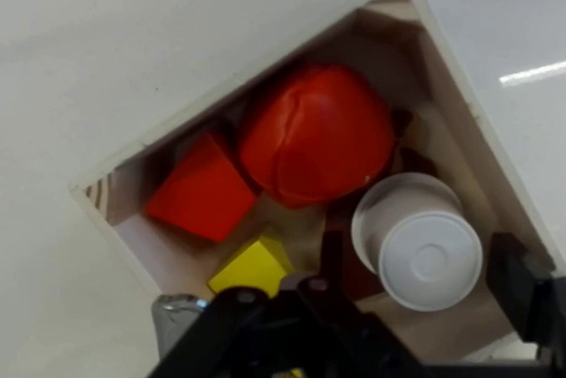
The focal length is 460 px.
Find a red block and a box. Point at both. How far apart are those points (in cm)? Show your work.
Red block: at (204, 189), depth ≈ 17.0 cm
Box: at (486, 127), depth ≈ 15.0 cm
Gap in the image plane ≈ 10.0 cm
Depth gap = 17.0 - 15.0 = 2.0 cm
Distance = √(gap in the image plane² + depth gap²) = √(10.0² + 2.0²) = 10.2 cm
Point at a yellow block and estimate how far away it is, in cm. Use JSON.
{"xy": [257, 265], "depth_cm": 18.9}
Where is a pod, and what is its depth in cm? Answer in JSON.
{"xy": [428, 262], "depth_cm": 15.9}
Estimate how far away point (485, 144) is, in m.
0.157
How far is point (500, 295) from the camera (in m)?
0.159
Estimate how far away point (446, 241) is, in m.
0.157
